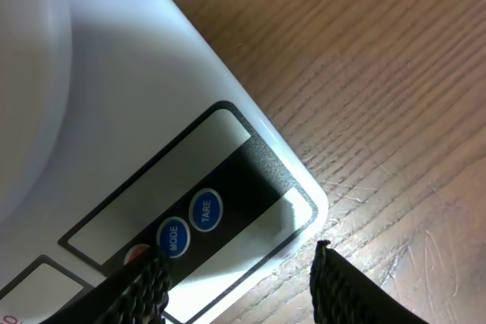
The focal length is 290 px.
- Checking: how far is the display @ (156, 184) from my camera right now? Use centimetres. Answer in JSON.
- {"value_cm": 9.0}
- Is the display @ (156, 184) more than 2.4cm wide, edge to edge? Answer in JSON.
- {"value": false}
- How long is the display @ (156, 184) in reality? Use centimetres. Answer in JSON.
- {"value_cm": 6.4}
